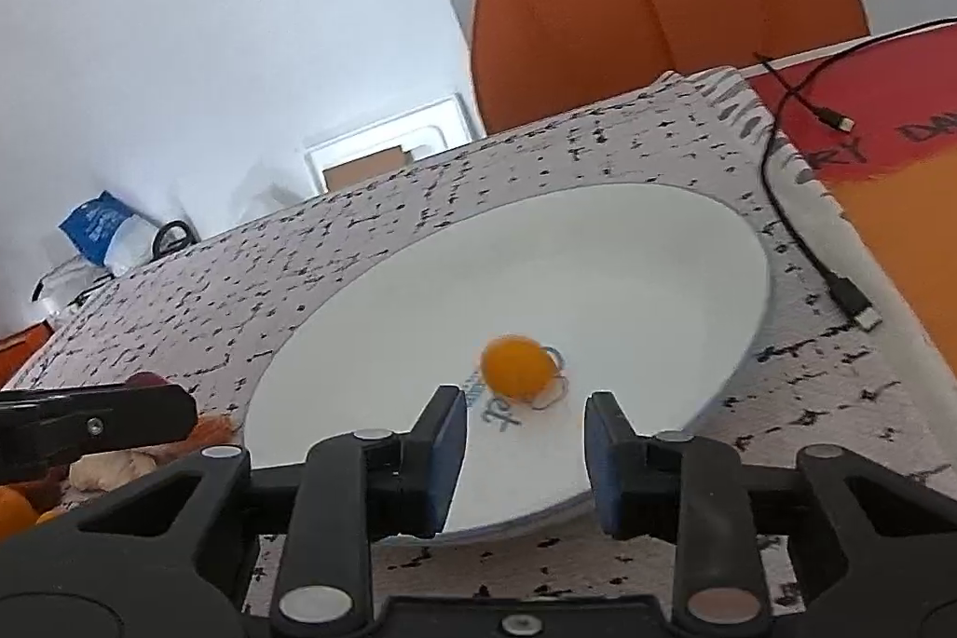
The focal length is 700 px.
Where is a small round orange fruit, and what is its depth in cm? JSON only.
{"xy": [520, 370], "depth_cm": 25.0}
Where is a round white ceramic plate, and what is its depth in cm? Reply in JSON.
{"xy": [644, 281], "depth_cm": 28.4}
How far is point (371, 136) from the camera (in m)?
1.84
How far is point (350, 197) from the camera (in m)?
0.58
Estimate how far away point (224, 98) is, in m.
1.81
